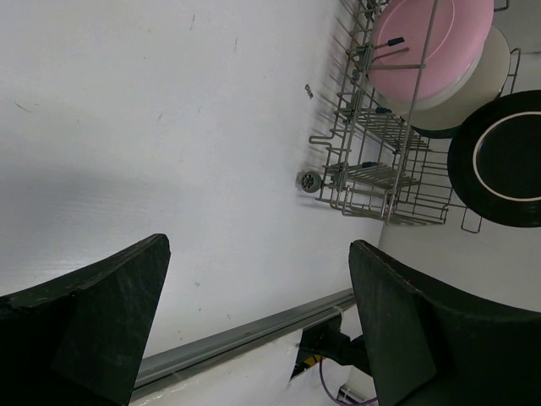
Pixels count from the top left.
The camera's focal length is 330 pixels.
> At what distance from the camera does the spot at [377, 345] appear?
A: 16.7 cm
B: 38.7 cm
C: 25.4 cm
D: 10.9 cm
D: 10.9 cm
> At what distance from the camera does the spot at [194, 50] appear?
A: 20.4 cm
B: 58.3 cm
C: 34.5 cm
D: 98.7 cm
C: 34.5 cm
> At what distance from the camera does the spot at [71, 108] appear?
A: 116.9 cm
B: 245.1 cm
C: 55.7 cm
D: 26.6 cm
D: 26.6 cm
> At what distance from the camera does the spot at [461, 98] appear?
A: 38.8 cm
B: 59.8 cm
C: 16.3 cm
D: 25.2 cm
B: 59.8 cm
